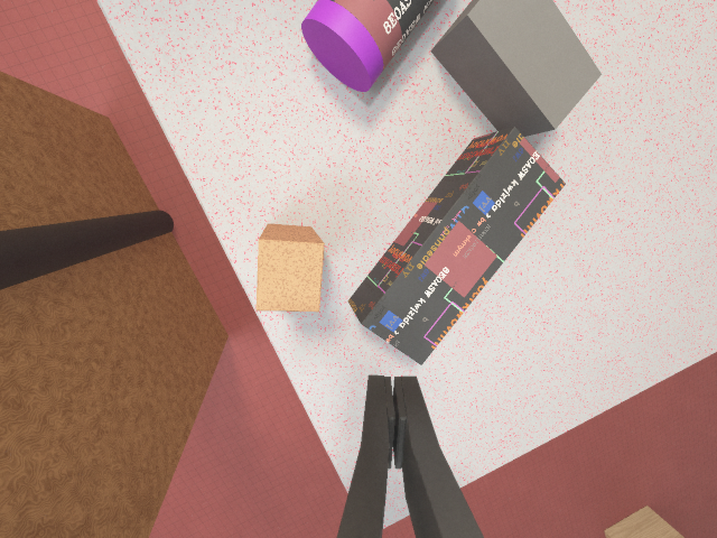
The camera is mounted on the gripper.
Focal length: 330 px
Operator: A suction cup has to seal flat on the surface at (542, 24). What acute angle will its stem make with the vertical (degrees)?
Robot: 0 degrees
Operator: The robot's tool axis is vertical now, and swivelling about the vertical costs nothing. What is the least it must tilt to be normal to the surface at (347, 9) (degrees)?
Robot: 16 degrees
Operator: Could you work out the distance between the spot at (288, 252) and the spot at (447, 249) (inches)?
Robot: 5 in
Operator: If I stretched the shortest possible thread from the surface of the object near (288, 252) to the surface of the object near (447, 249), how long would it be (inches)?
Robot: 2 in
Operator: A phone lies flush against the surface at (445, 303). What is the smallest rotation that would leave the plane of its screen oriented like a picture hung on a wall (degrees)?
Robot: 90 degrees
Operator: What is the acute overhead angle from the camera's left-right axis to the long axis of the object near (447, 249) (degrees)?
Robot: 51 degrees
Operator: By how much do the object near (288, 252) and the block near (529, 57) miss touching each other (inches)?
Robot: 7 in
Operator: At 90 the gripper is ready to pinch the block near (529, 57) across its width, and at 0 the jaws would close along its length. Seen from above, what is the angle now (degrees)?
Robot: 40 degrees
